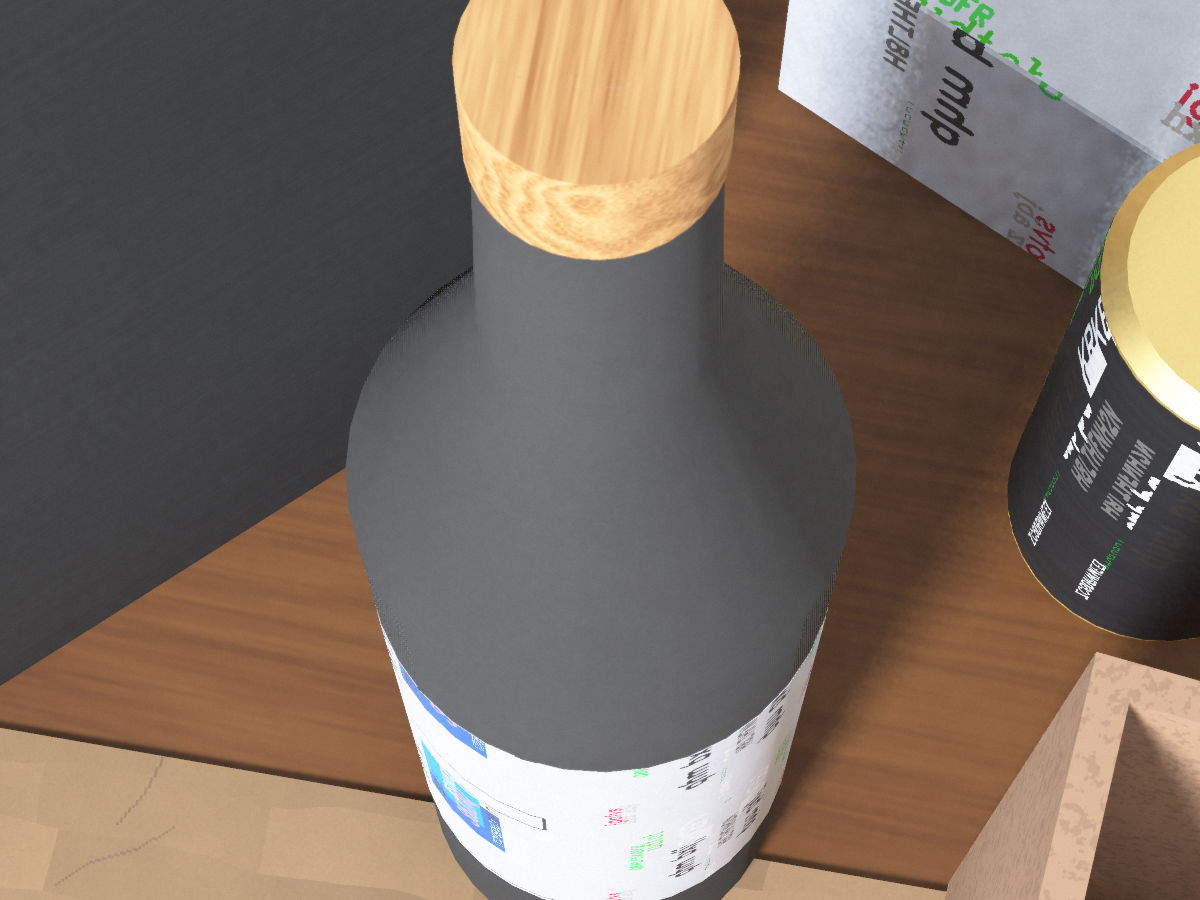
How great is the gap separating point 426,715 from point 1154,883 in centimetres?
14.7

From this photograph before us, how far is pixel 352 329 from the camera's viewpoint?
0.497 meters

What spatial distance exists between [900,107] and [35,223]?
23.9 cm

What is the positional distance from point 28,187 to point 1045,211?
26.2 centimetres

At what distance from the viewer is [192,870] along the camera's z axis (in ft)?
1.707

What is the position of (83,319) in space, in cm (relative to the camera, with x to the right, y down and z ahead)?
(-9.2, -2.3, 42.6)

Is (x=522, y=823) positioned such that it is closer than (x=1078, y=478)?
Yes

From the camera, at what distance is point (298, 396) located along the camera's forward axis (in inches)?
19.99

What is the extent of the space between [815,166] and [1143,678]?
25.1cm

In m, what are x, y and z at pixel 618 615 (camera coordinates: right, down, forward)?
(0.003, 0.023, 0.327)

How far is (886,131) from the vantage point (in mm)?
575

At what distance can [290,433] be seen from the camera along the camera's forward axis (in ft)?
1.709

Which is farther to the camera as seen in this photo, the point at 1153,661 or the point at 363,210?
the point at 1153,661

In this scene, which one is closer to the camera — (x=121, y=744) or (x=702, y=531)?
(x=702, y=531)

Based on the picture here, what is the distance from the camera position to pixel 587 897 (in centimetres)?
46.8

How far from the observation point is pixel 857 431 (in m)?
0.560

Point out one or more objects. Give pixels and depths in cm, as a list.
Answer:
- bottle [601, 472]: 30.7 cm

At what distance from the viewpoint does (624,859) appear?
0.436 m
